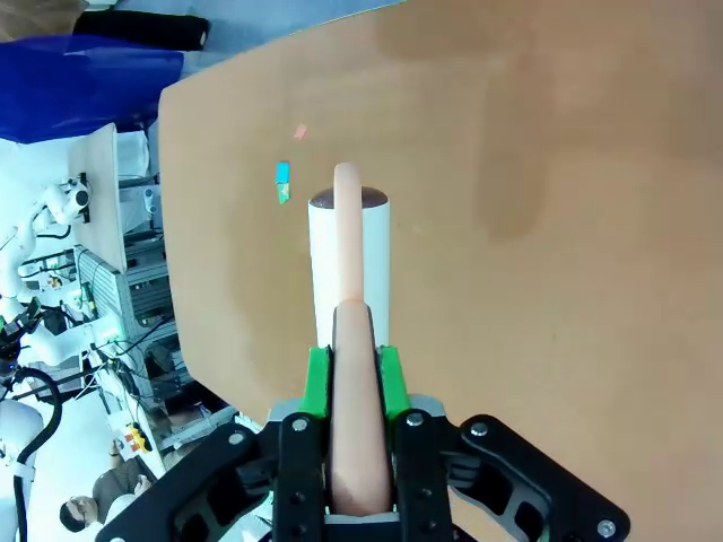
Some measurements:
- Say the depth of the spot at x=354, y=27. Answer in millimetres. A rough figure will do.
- Approx. 379 mm
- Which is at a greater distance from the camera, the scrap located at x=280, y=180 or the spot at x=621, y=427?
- The scrap located at x=280, y=180
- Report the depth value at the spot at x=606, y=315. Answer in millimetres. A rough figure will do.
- Approx. 282 mm
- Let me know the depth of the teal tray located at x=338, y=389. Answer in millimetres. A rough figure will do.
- I can't find the teal tray in this picture.
